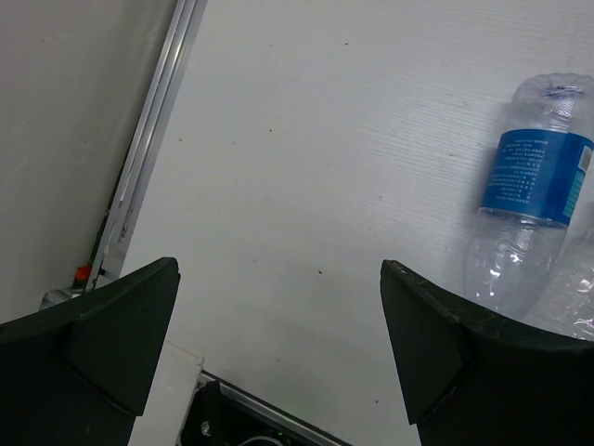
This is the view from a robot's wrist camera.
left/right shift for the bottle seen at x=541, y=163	18.8 cm right.
